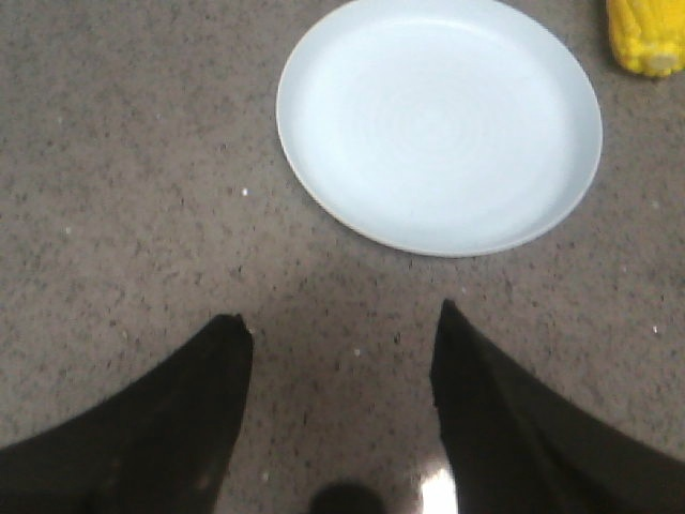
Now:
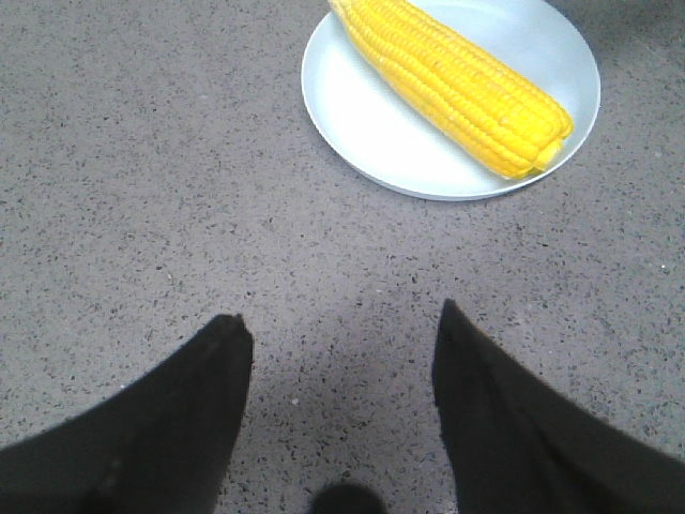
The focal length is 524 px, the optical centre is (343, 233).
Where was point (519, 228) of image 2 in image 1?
[509, 284]
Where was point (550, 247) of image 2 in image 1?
[540, 306]
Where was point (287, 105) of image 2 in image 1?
[259, 134]
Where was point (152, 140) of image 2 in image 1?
[105, 171]
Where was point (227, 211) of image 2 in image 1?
[191, 257]
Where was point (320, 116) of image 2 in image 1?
[296, 151]
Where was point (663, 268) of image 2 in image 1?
[655, 330]
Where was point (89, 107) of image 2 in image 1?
[32, 129]
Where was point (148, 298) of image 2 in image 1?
[100, 362]
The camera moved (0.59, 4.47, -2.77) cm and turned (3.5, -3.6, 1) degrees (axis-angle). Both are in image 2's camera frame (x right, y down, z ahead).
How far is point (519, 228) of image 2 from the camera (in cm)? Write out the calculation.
Match in image 1: (509, 284)
Lens distortion: small
Corrected for the turn = (509, 284) rotated by (-3.5, 3.6, -1) degrees = (549, 315)
Shift in y = 315 - 228 = 87 px
Pixels from centre = 315 - 233 = 82 px
Depth = (focal length * move down - pixels from centre * move ahead) / shift = (524 * 4.47 - 82 * (-2.77)) / 87 = (2342.28 - (-227.14)) / 87 = 2569.42 / 87 = 29.5 cm
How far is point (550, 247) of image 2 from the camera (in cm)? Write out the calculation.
Match in image 1: (540, 306)
Lens distortion: small
Corrected for the turn = (540, 306) rotated by (-3.5, 3.6, -1) degrees = (582, 337)
Shift in y = 337 - 247 = 90 px
Pixels from centre = 337 - 233 = 104 px
Depth = (focal length * move down - pixels from centre * move ahead) / shift = (524 * 4.47 - 104 * (-2.77)) / 90 = (2342.28 - (-288.08)) / 90 = 2630.36 / 90 = 29.2 cm
